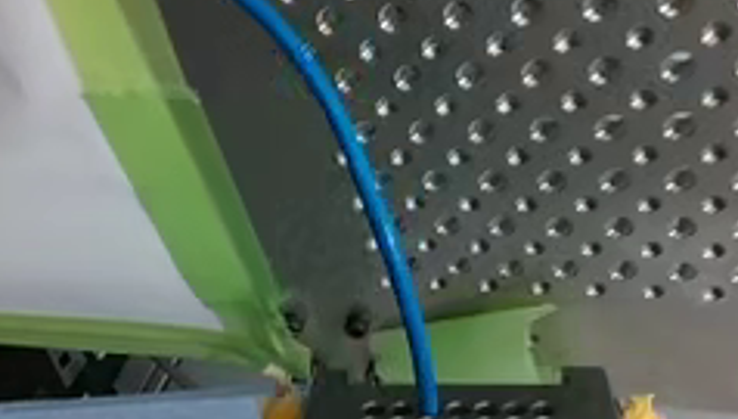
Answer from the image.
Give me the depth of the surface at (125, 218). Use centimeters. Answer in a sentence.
Along the camera's viewing axis, the surface at (125, 218) is 38.5 centimeters out.
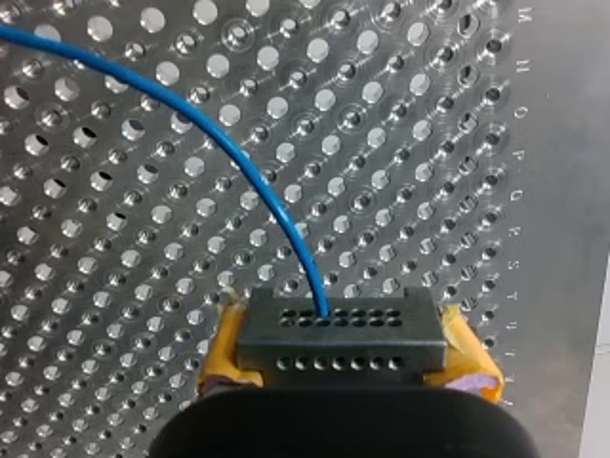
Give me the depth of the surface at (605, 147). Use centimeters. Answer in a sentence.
Along the camera's viewing axis, the surface at (605, 147) is 25.7 centimeters out.
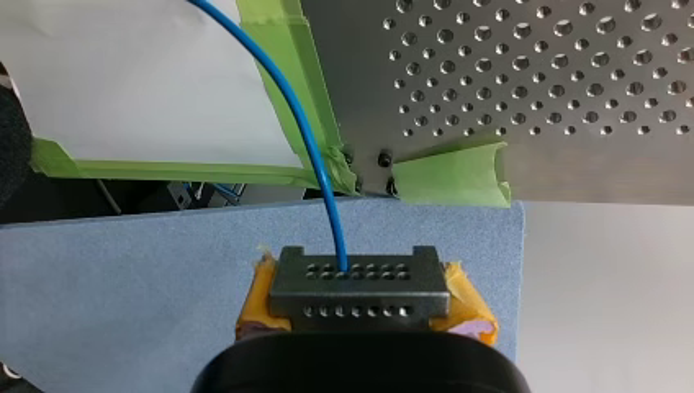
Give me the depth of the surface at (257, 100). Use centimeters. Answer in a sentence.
Along the camera's viewing axis, the surface at (257, 100) is 34.8 centimeters out.
